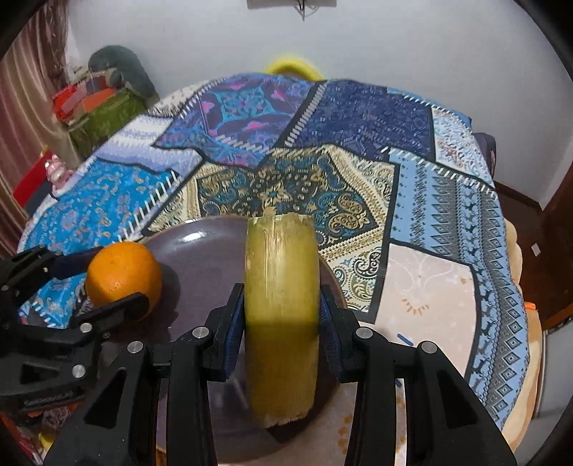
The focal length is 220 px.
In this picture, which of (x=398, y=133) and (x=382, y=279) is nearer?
(x=382, y=279)

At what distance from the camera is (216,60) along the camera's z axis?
33.91 inches

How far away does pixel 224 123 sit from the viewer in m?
0.29

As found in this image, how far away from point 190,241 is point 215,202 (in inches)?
2.46

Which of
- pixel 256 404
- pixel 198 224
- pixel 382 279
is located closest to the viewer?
pixel 256 404

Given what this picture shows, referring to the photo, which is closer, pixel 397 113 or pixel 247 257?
pixel 247 257

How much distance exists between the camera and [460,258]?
6.46 inches

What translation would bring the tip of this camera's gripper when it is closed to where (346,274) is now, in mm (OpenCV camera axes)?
(51, -8, 36)

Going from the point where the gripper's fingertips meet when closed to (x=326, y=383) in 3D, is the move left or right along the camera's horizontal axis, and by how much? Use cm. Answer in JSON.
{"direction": "right", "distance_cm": 2.7}

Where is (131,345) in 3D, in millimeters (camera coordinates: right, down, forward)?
(-56, 41, 63)

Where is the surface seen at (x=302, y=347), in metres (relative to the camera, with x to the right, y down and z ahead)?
(0.011, 0.052, 0.095)

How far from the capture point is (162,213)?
22.3cm

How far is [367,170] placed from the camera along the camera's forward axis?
8.82 inches

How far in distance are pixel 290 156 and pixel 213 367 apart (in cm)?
24.3

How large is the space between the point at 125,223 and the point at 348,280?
23.1 centimetres

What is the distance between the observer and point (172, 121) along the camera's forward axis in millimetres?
306

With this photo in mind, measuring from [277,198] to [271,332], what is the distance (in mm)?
145

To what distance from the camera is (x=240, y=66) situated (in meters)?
0.89

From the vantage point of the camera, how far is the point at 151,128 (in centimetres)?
30.9

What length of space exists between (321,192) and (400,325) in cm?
14.4

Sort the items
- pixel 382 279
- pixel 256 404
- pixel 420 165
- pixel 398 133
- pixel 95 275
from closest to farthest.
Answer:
1. pixel 256 404
2. pixel 95 275
3. pixel 382 279
4. pixel 420 165
5. pixel 398 133

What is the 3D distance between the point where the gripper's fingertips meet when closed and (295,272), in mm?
34

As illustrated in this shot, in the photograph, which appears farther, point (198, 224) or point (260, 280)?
point (198, 224)

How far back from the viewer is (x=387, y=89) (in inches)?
11.58

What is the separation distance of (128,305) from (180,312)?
0.05m

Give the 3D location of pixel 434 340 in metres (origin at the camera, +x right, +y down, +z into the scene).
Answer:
(0.112, 0.074, 0.118)

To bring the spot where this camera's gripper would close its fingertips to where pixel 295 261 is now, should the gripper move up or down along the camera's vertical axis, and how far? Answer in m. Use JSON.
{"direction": "up", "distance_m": 0.025}
